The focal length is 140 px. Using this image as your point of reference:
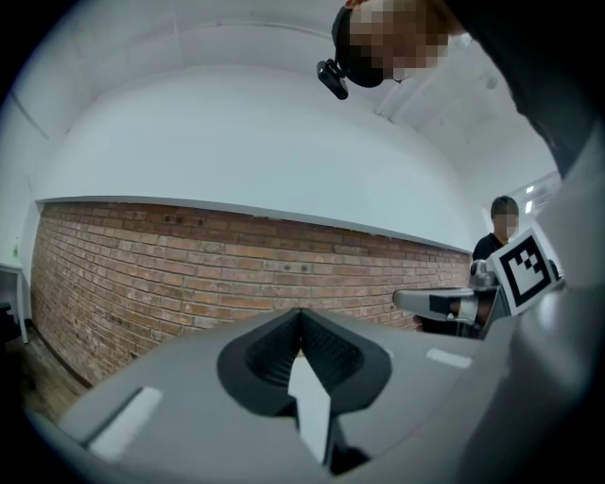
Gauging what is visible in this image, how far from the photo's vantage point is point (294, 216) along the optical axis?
2.048ft

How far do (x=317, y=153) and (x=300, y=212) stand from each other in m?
0.375

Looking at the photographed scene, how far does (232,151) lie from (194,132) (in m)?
0.285

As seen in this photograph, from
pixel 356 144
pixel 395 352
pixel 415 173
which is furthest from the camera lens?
pixel 415 173

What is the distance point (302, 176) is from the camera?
0.636 meters

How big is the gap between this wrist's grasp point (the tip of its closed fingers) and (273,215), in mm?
557

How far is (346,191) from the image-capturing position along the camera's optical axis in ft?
2.255

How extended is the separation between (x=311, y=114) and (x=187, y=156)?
2.634 ft

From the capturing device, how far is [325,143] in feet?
2.417

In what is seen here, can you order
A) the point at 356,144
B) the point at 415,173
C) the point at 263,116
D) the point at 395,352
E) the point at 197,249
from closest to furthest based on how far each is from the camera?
the point at 395,352 → the point at 197,249 → the point at 263,116 → the point at 356,144 → the point at 415,173

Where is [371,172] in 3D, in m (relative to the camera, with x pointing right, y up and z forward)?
(0.426, 0.422, 0.782)

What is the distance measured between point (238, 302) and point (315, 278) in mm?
373

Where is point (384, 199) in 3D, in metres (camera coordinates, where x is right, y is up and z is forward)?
(0.485, 0.241, 0.756)

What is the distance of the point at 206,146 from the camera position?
0.543m

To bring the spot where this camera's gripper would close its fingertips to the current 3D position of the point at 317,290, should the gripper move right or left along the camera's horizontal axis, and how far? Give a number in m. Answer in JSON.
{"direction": "right", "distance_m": 0.068}

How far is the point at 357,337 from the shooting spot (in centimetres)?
6.1

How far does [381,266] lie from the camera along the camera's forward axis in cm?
82.0

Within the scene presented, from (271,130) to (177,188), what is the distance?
21.92 inches

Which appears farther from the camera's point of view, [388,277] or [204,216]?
[388,277]

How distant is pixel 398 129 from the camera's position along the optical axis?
1.140 metres

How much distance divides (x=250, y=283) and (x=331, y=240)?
45.7cm

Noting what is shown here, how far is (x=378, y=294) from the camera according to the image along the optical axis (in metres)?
0.769

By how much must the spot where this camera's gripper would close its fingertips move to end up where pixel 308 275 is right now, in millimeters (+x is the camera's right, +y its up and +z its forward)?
(26, -116, 574)

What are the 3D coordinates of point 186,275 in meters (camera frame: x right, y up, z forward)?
(-0.517, -0.157, 0.534)

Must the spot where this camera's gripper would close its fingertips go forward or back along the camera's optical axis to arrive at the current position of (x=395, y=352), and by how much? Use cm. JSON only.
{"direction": "back", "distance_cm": 6.5}

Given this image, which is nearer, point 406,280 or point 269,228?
point 269,228

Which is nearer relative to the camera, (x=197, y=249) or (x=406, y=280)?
(x=197, y=249)
